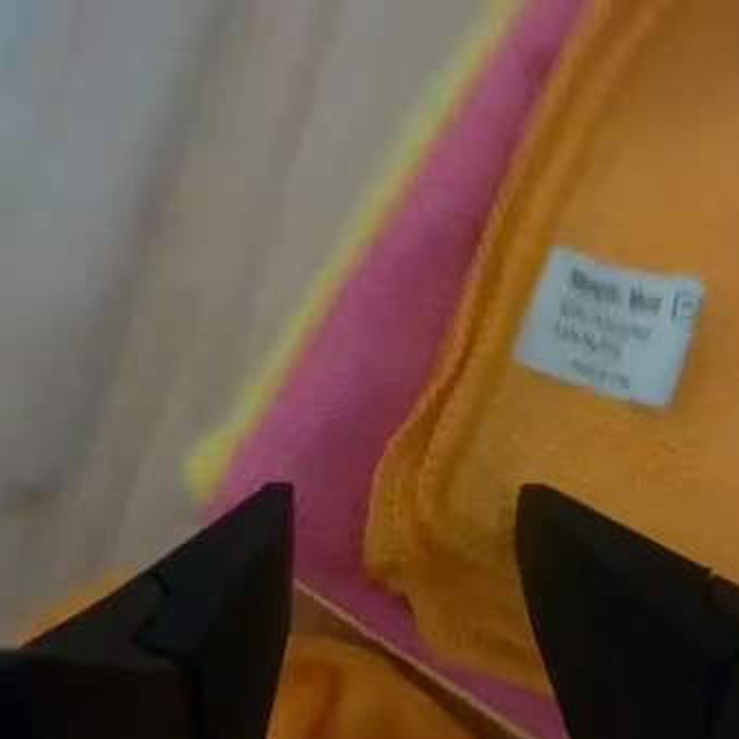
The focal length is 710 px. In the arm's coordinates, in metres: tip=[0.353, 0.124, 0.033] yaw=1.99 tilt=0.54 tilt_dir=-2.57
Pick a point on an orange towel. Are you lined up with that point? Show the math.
Orange towel: at (415, 505)
Going straight down, the gripper lands at: (421, 526)
Offset right in the picture ≈ -0.001 m
Offset up in the picture ≈ 0.004 m
Picture right, in the arm's axes = (cos(yaw), sin(yaw)) = (cos(1.99), sin(1.99)) = (-0.407, 0.913)
Picture up, in the arm's axes = (-sin(yaw), cos(yaw)) = (-0.913, -0.407)
Move = offset right * picture right + offset up * picture up = -0.001 * (-0.407, 0.913) + 0.004 * (-0.913, -0.407) = (-0.003, -0.003) m
Target = tip + move = (0.353, 0.124) + (-0.003, -0.003) = (0.350, 0.121) m
Length of the move = sqrt((-0.003)^2 + (-0.003)^2) = 0.004 m
Lined up (within 0.02 m)? 0.004 < 0.02, so yes
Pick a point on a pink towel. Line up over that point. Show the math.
Pink towel: at (382, 310)
Going straight down, the gripper lands at: (421, 526)
Offset right in the picture ≈ -0.007 m
Offset up in the picture ≈ 0.041 m
Picture right, in the arm's axes = (cos(yaw), sin(yaw)) = (cos(1.99), sin(1.99)) = (-0.407, 0.913)
Picture up, in the arm's axes = (-sin(yaw), cos(yaw)) = (-0.913, -0.407)
Move = offset right * picture right + offset up * picture up = -0.007 * (-0.407, 0.913) + 0.041 * (-0.913, -0.407) = (-0.035, -0.023) m
Target = tip + move = (0.353, 0.124) + (-0.035, -0.023) = (0.318, 0.101) m
Length of the move = sqrt((-0.035)^2 + (-0.023)^2) = 0.042 m
Lined up before moving (within 0.02 m)? 0.042 >= 0.02, so no
